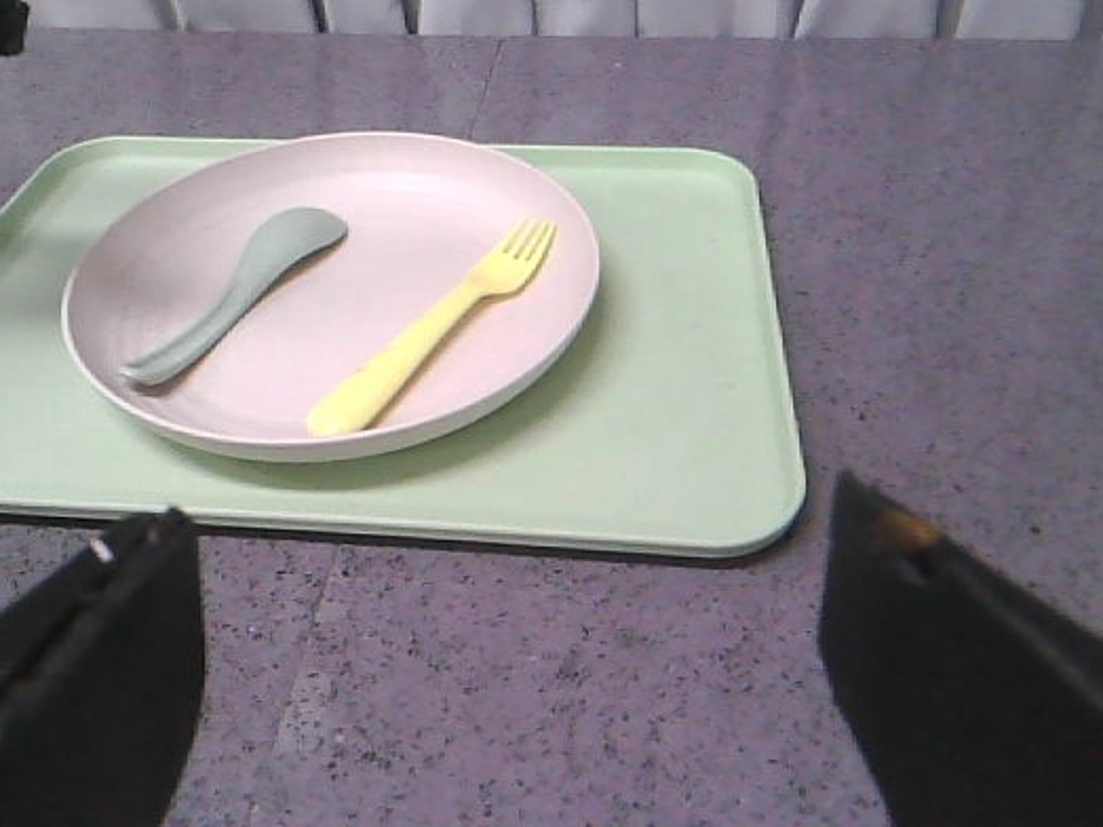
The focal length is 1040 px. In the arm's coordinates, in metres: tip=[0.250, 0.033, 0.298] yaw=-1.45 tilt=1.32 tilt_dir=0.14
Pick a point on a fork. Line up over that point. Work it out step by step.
Fork: at (502, 273)
Going straight down, the gripper lands: below the picture
Error right in the picture ≈ -0.010 m
Error up in the picture ≈ 0.315 m
Picture right, in the arm's axes = (cos(yaw), sin(yaw)) = (cos(-1.45), sin(-1.45)) = (0.121, -0.993)
Picture up, in the arm's axes = (-sin(yaw), cos(yaw)) = (0.993, 0.121)
Move = error right * picture right + error up * picture up = -0.010 * (0.121, -0.993) + 0.315 * (0.993, 0.121) = (0.312, 0.048) m
Target = tip + move = (0.250, 0.033) + (0.312, 0.048) = (0.562, 0.081) m
Length of the move = sqrt(0.312^2 + 0.048^2) = 0.316 m
Lined up already (within 0.02 m)? 0.316 >= 0.02, so no
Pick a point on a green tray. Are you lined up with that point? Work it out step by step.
Green tray: at (652, 441)
Going straight down, the gripper lands: below the picture
Error right in the picture ≈ 0.044 m
Error up in the picture ≈ 0.211 m
Picture right, in the arm's axes = (cos(yaw), sin(yaw)) = (cos(-1.45), sin(-1.45)) = (0.121, -0.993)
Picture up, in the arm's axes = (-sin(yaw), cos(yaw)) = (0.993, 0.121)
Move = error right * picture right + error up * picture up = 0.044 * (0.121, -0.993) + 0.211 * (0.993, 0.121) = (0.215, -0.018) m
Target = tip + move = (0.250, 0.033) + (0.215, -0.018) = (0.465, 0.015) m
Length of the move = sqrt(0.215^2 + (-0.018)^2) = 0.216 m
Lined up (within 0.02 m)? 0.216 >= 0.02, so no
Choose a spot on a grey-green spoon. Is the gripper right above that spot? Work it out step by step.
Grey-green spoon: at (292, 235)
Going straight down, the gripper lands: below the picture
Error right in the picture ≈ -0.109 m
Error up in the picture ≈ 0.340 m
Picture right, in the arm's axes = (cos(yaw), sin(yaw)) = (cos(-1.45), sin(-1.45)) = (0.121, -0.993)
Picture up, in the arm's axes = (-sin(yaw), cos(yaw)) = (0.993, 0.121)
Move = error right * picture right + error up * picture up = -0.109 * (0.121, -0.993) + 0.340 * (0.993, 0.121) = (0.324, 0.149) m
Target = tip + move = (0.250, 0.033) + (0.324, 0.149) = (0.574, 0.182) m
Length of the move = sqrt(0.324^2 + 0.149^2) = 0.357 m
Lined up (within 0.02 m)? 0.357 >= 0.02, so no
